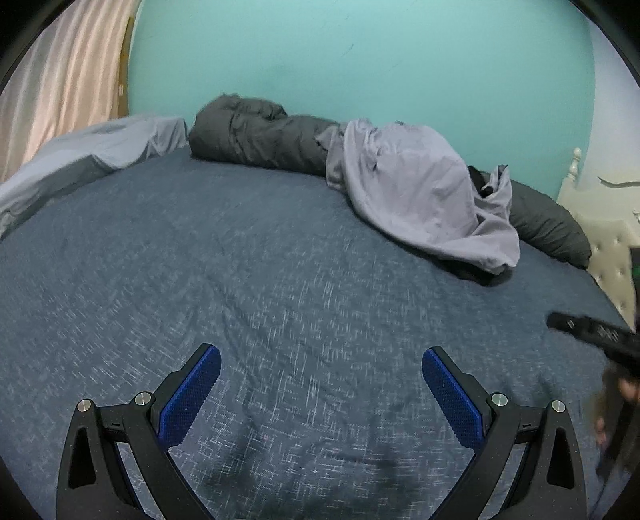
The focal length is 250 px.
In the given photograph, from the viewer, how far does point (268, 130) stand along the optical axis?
690 mm

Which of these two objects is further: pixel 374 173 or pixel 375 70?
pixel 375 70

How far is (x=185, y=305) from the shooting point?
26.0cm

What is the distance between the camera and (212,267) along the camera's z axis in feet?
1.069

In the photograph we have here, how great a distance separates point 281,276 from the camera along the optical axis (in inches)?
13.39

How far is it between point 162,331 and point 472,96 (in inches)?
52.14

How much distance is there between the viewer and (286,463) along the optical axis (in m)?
0.157

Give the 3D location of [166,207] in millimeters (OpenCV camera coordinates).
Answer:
(-334, -140, 446)

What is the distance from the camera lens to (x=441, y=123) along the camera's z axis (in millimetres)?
866

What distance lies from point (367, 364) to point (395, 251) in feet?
0.869

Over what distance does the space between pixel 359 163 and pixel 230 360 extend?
537 millimetres

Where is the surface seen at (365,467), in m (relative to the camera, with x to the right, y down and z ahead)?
(0.040, 0.172, 0.163)

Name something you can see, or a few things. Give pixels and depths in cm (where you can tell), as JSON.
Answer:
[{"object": "blue bed", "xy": [280, 280], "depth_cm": 33.3}, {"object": "pink curtain", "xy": [68, 72]}, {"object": "dark grey rolled duvet", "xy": [260, 136], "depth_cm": 68.9}, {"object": "cream tufted headboard", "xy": [612, 248]}, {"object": "light grey sheet", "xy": [92, 156]}, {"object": "crumpled pale grey garment", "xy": [420, 192], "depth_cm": 53.4}]

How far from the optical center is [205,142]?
690mm

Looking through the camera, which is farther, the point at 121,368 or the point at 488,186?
the point at 488,186

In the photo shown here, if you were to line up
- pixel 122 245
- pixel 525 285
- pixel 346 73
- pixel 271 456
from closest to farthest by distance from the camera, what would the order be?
pixel 271 456 < pixel 122 245 < pixel 525 285 < pixel 346 73

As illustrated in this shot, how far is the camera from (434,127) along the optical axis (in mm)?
885

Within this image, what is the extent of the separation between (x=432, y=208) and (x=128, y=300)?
0.616 meters
